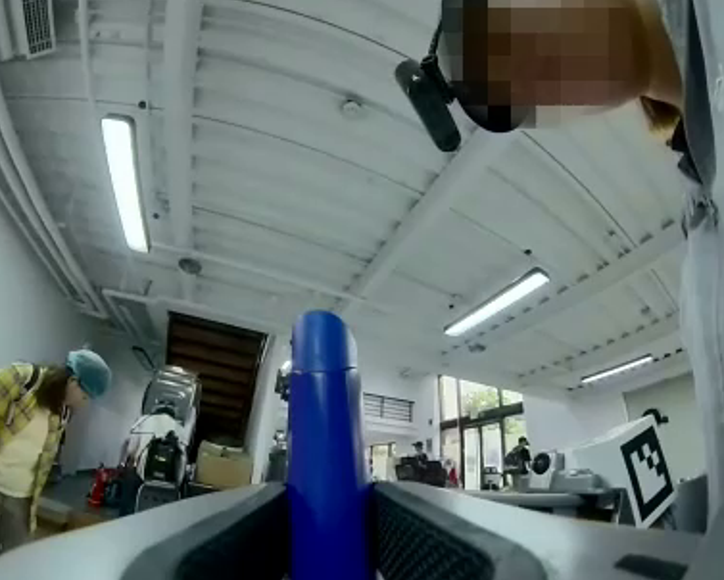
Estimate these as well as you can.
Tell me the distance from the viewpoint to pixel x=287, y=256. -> 2.63 m
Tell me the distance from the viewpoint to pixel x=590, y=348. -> 3.74 m
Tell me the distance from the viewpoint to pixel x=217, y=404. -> 3.84 m
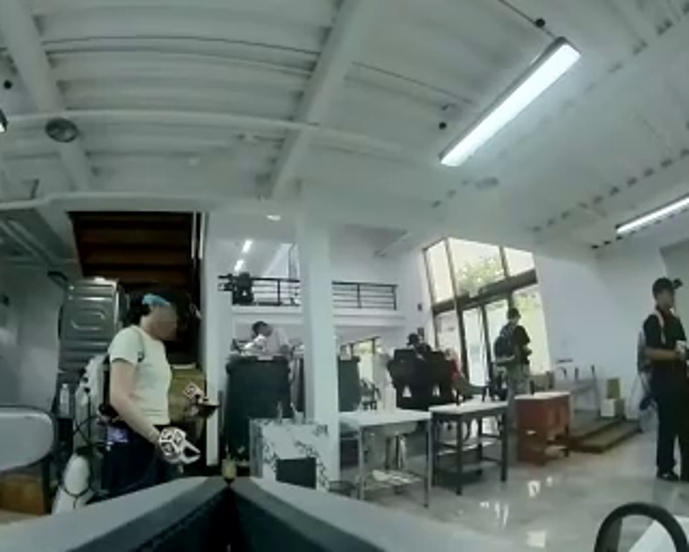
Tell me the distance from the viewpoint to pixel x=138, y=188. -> 2.38 m
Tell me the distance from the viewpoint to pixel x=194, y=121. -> 2.07 m
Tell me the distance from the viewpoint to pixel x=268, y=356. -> 2.97 m
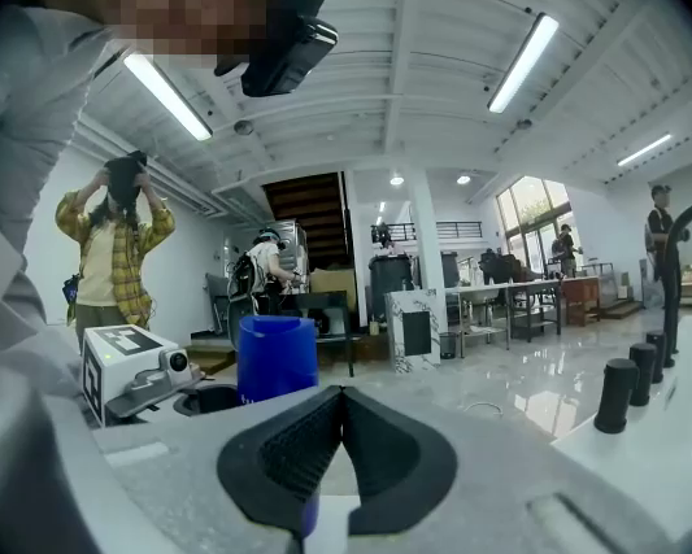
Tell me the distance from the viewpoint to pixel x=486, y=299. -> 2.03 m
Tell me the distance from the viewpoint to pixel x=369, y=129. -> 2.22 m
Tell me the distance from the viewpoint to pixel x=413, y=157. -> 2.46 m
